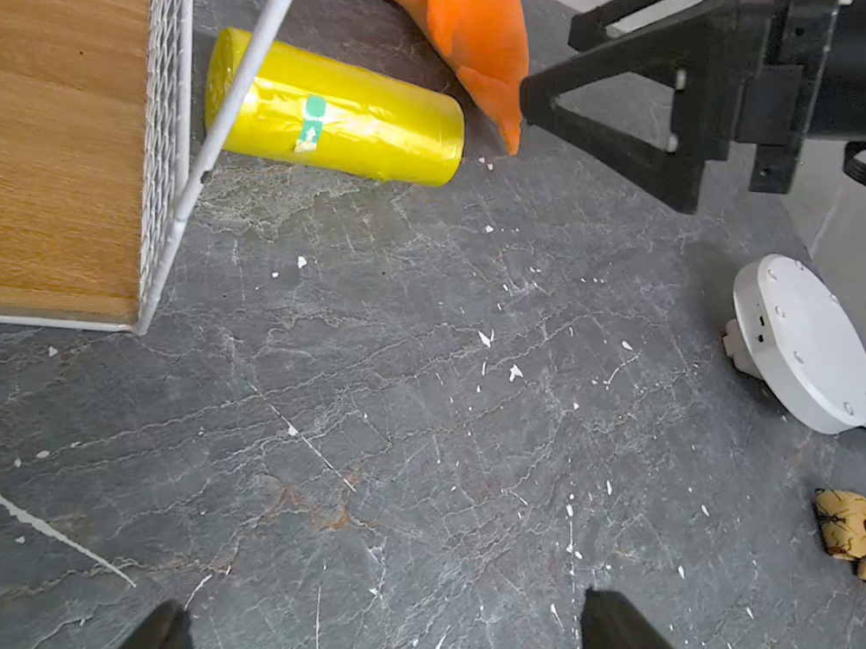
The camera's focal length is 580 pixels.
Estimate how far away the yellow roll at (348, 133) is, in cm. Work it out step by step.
Real size ≈ 5.0 cm
Edges: (337, 169), (369, 71)
Size in the image = sqrt((369 - 337)^2 + (169 - 71)^2) = 103 px
Depth = focal length * real size / size in the image = 580 * 5.0 / 103 = 28.2 cm
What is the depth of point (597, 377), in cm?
36.0
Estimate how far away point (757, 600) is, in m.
0.353
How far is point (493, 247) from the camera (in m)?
0.359
